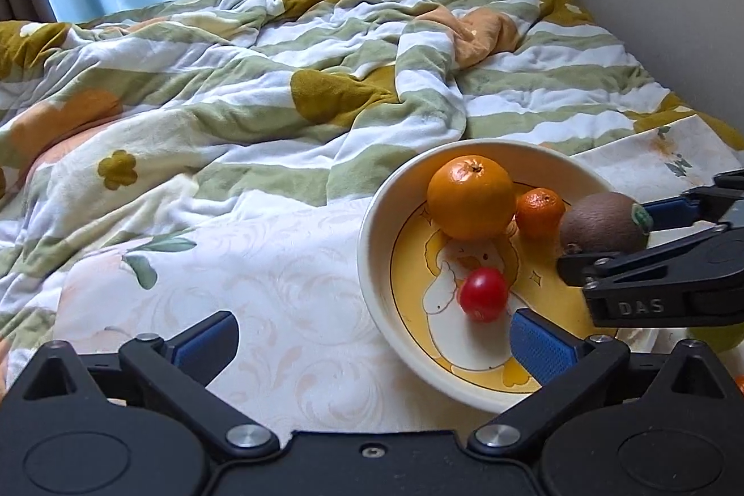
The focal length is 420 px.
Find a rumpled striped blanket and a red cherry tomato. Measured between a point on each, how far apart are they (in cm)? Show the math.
Rumpled striped blanket: pixel (238, 106), depth ~ 61.5 cm
Red cherry tomato: pixel (483, 294), depth ~ 22.6 cm
Difference in the image plane ~ 34.5 cm
Depth difference = 61.5 - 22.6 = 38.9 cm
Total distance = sqrt(difference in the image plane**2 + depth difference**2) = sqrt(34.5**2 + 38.9**2) = 52.0 cm
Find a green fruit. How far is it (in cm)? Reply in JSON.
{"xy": [725, 336], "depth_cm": 19.7}
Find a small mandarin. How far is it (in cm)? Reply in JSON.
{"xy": [539, 212], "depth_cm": 25.8}
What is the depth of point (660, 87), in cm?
67.8
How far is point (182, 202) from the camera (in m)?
0.54
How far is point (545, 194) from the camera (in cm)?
26.2
